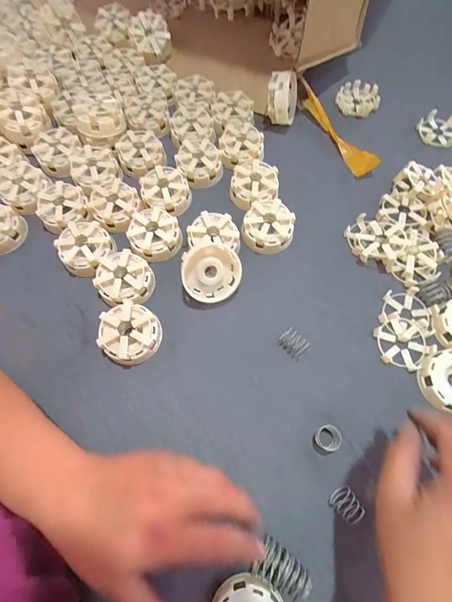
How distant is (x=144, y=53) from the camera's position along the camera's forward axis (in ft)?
1.73

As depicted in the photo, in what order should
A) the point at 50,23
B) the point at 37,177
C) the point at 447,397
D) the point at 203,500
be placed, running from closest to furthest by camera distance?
1. the point at 203,500
2. the point at 447,397
3. the point at 37,177
4. the point at 50,23

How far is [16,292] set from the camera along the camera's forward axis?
0.39m

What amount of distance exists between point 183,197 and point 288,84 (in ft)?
0.74

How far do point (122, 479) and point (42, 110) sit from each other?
1.649 feet

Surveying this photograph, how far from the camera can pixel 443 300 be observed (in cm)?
35.9

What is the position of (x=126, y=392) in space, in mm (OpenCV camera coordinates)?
(-109, 100, 340)

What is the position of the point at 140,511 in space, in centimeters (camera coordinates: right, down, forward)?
(-6.2, 15.1, 22.3)

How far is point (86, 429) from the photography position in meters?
0.32

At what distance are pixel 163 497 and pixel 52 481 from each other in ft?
0.28

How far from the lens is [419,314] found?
366 mm

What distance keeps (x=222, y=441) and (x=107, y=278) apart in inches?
8.84

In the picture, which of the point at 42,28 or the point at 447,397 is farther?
the point at 42,28

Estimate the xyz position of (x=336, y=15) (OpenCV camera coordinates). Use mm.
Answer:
(145, -375, 409)

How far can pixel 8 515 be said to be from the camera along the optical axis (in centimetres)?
22.9

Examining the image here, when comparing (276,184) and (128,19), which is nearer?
(276,184)

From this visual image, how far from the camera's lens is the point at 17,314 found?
1.221 ft

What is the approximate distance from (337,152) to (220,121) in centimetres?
18.3

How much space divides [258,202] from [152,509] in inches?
13.66

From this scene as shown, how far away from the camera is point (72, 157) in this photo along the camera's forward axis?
1.435 feet

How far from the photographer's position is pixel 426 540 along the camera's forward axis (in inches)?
7.16

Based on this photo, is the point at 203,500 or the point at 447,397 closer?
the point at 203,500

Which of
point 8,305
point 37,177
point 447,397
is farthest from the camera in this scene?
point 37,177
